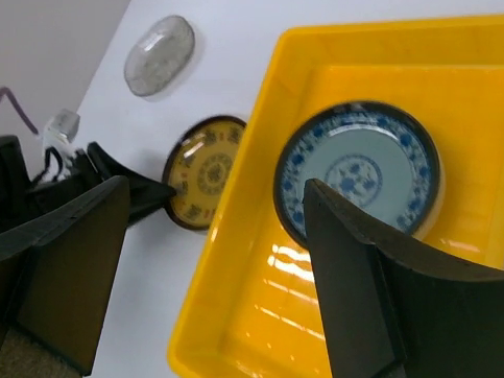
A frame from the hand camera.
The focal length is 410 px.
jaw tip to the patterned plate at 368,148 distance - 27 cm
